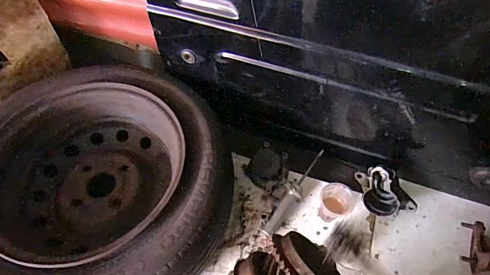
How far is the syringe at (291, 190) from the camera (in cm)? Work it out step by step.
Opposite edges: (322, 149), (269, 235)
Physical size: about 23.0 cm
Apparent size = sqrt((322 - 269)^2 + (235 - 149)^2) = 101 px
Focal length: about 350 px
Depth = focal length * physical size / apparent size = 350 * 23.0 / 101 = 79.7 cm
